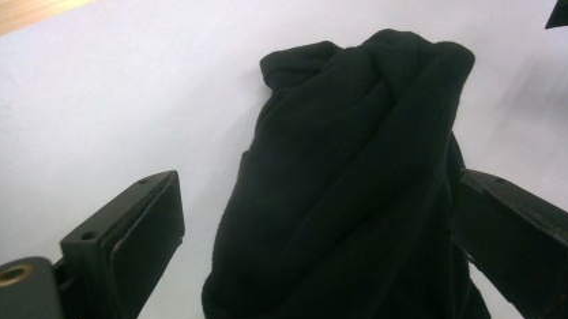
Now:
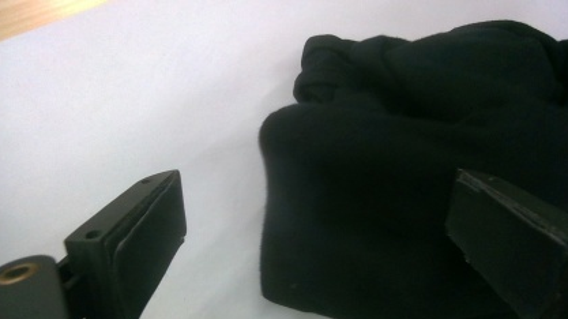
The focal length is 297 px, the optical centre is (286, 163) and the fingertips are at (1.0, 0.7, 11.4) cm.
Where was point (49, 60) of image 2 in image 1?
[51, 54]
